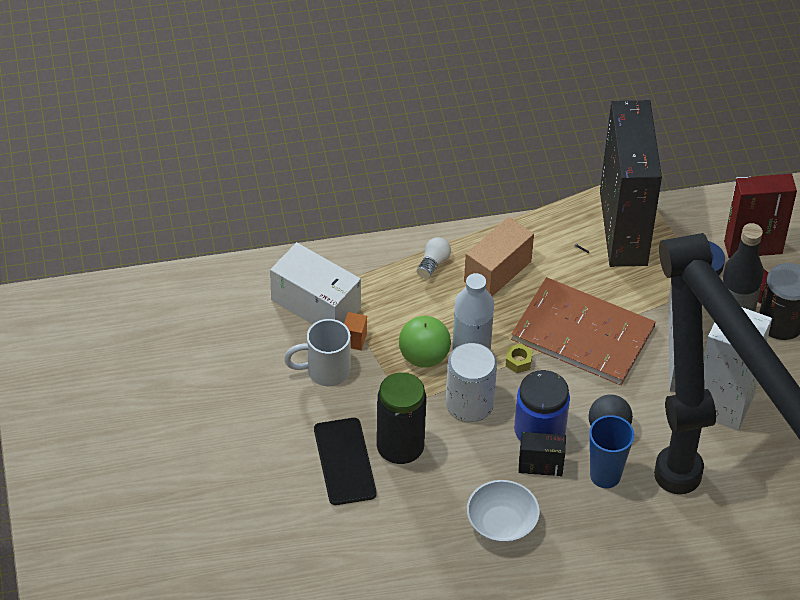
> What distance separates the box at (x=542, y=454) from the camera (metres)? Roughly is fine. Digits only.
3.5
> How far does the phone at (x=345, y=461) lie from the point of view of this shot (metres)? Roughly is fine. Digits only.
3.5
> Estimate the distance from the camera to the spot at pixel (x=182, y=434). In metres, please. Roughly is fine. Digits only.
3.6
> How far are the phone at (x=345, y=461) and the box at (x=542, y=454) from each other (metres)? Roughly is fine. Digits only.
0.3
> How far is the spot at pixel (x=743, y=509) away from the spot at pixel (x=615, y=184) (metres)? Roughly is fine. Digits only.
0.6
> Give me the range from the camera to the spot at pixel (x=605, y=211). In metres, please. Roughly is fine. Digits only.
3.8
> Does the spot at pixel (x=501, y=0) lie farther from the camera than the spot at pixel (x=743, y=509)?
Yes.
